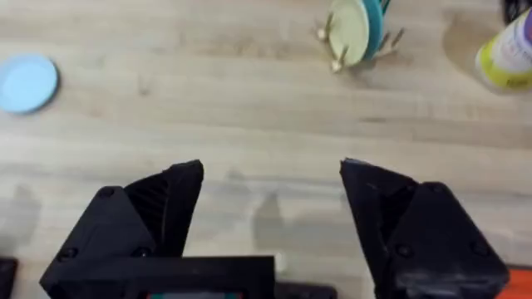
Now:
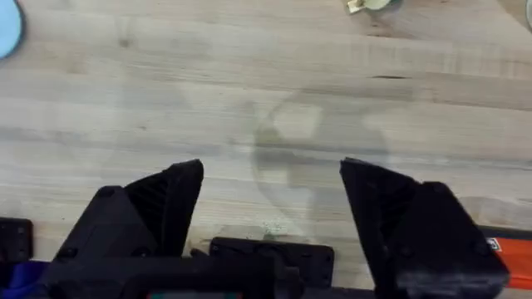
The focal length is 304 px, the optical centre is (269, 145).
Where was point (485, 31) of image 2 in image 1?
[446, 84]
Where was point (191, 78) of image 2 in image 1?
[199, 120]
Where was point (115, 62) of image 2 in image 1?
[134, 107]
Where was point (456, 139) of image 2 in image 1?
[441, 174]
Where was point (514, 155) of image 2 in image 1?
[498, 189]
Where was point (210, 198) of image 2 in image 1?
[209, 234]
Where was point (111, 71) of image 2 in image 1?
[129, 114]
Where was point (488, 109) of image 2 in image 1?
[464, 147]
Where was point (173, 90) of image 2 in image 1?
[182, 130]
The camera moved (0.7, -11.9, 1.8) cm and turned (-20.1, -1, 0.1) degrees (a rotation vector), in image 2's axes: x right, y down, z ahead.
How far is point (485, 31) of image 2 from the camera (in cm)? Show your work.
In image 1: (446, 84)
Lens distortion: small
With the camera's turn undone = (446, 84) rotated by (20.1, 1, -0.1) degrees = (480, -43)
Parallax in y = -43 − 31 = -74 px
Pixels from centre = -43 − 145 = -188 px
Depth = (focal length × move down − pixels from centre × move ahead) ÷ parallax = (304 × (-11.9) − (-188) × 1.8) ÷ (-74) = (-3617.6 − (-338.4)) ÷ (-74) = -3279.2 ÷ (-74) = 44.3 cm
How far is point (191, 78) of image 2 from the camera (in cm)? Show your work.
In image 1: (199, 120)
Lens distortion: small
With the camera's turn undone = (199, 120) rotated by (20.1, 1, -0.1) degrees = (198, 5)
Parallax in y = 5 − 78 = -73 px
Pixels from centre = 5 − 145 = -140 px
Depth = (focal length × move down − pixels from centre × move ahead) ÷ parallax = (304 × (-11.9) − (-140) × 1.8) ÷ (-73) = (-3617.6 − (-252)) ÷ (-73) = -3365.6 ÷ (-73) = 46.1 cm
